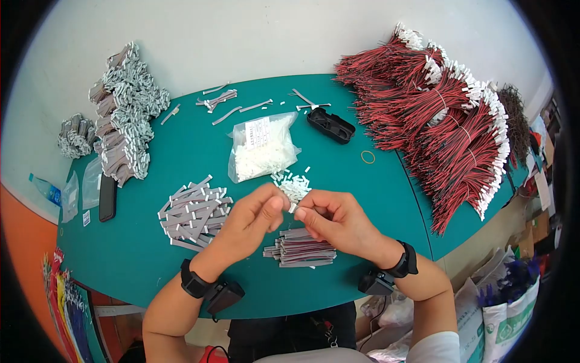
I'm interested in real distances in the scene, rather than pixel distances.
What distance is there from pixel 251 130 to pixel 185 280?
0.281 meters

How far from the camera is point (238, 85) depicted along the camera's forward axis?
496mm

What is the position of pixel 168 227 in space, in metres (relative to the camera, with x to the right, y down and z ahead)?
(-0.215, 0.095, 0.292)

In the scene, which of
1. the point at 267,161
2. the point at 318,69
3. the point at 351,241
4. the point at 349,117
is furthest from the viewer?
the point at 318,69

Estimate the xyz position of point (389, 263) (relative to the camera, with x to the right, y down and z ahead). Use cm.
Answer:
(14.3, 11.6, 20.0)

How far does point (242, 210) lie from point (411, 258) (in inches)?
9.52

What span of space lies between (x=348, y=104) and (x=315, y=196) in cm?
32.7

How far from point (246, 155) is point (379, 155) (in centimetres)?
28.7

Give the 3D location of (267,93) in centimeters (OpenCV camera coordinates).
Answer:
(-4.4, -22.5, 47.0)

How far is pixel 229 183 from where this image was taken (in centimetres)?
35.0

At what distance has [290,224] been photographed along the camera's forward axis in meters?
0.313

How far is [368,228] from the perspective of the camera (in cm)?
20.4

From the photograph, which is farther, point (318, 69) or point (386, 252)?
point (318, 69)

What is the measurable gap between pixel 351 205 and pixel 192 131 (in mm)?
401

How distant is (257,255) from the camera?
28.7 centimetres

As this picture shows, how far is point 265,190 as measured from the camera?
9.28 inches

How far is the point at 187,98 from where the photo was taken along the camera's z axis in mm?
486

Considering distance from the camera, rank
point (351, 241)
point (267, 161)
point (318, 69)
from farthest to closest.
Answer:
point (318, 69)
point (267, 161)
point (351, 241)

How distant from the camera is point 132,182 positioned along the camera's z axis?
355mm

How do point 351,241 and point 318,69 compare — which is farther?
point 318,69

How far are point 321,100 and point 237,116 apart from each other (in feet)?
0.719

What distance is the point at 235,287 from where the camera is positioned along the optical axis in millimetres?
226
